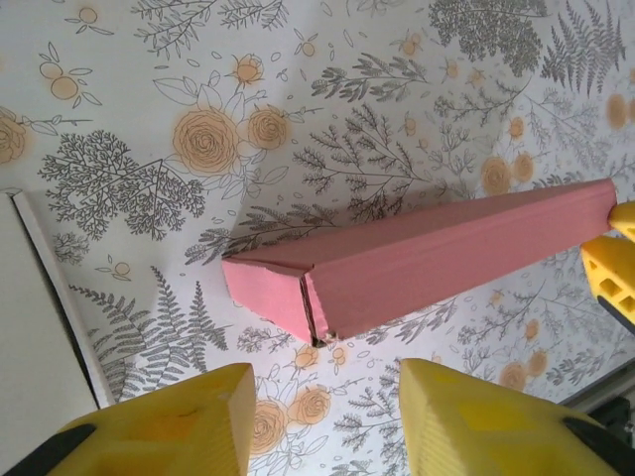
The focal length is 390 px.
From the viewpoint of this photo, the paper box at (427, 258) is 15.1cm away.
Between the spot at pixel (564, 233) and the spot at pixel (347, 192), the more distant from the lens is the spot at pixel (347, 192).
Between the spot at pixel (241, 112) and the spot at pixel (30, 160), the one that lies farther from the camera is the spot at pixel (241, 112).
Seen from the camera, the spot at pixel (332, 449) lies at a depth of 29.3cm.
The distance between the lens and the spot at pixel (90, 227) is 21.5cm.
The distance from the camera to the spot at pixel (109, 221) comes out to 21.9cm.
